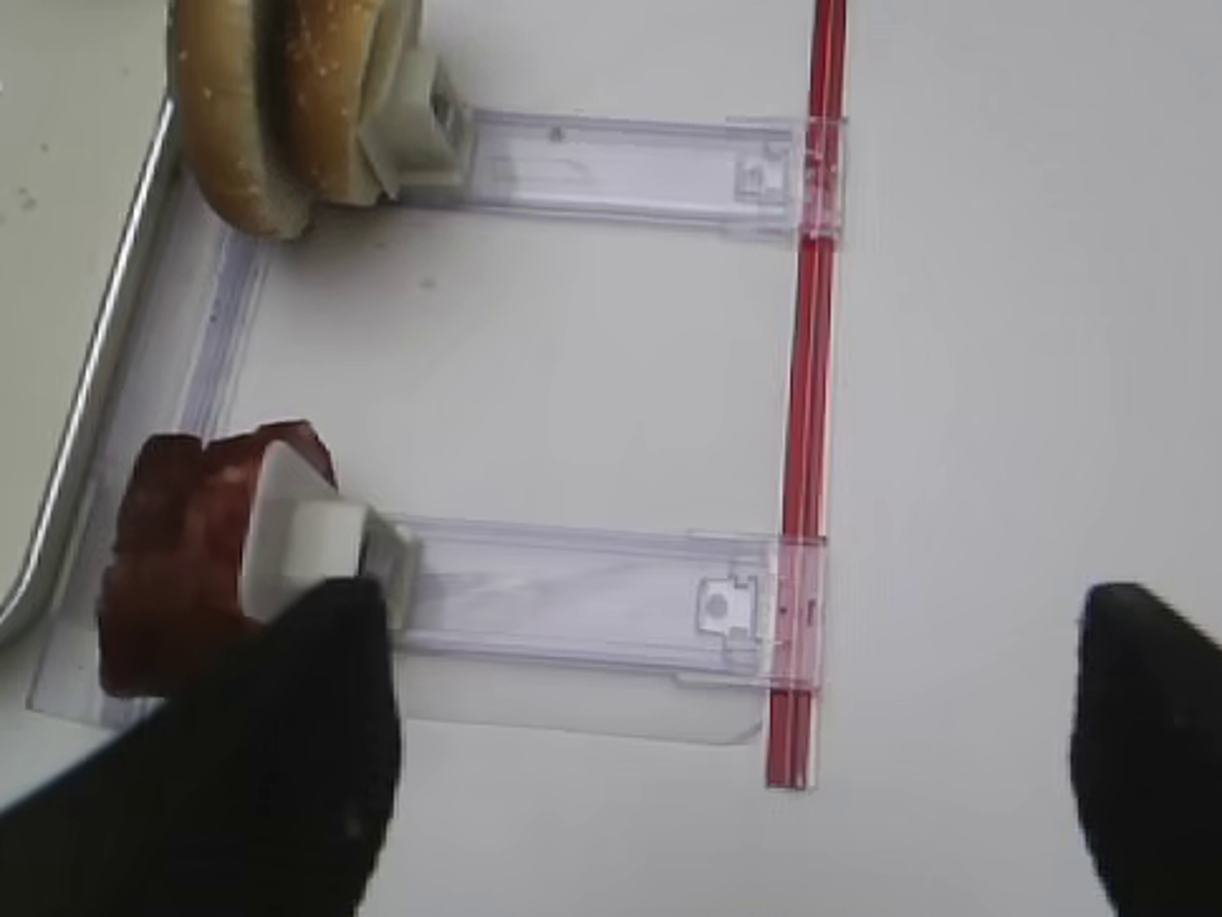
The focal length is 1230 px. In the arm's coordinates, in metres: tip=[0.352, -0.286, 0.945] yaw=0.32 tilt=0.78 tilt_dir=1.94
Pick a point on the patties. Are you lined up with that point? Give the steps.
Patties: pixel (188, 536)
Where the gripper would land if lowered straight down: (770, 785)
Gap right in the picture ≈ -0.122 m
Gap up in the picture ≈ 0.047 m
Picture right, in the arm's axes = (cos(yaw), sin(yaw)) = (cos(0.32), sin(0.32)) = (0.949, 0.315)
Picture up, in the arm's axes = (-sin(yaw), cos(yaw)) = (-0.315, 0.949)
Move = gap right × picture right + gap up × picture up = -0.122 × (0.949, 0.315) + 0.047 × (-0.315, 0.949) = (-0.131, 0.006) m
Goal = tip + move = (0.352, -0.286) + (-0.131, 0.006) = (0.221, -0.280) m
Length of the move = √((-0.131)² + 0.006²) = 0.131 m
Lined up (within 0.02 m)? 0.131 ≥ 0.02, so no
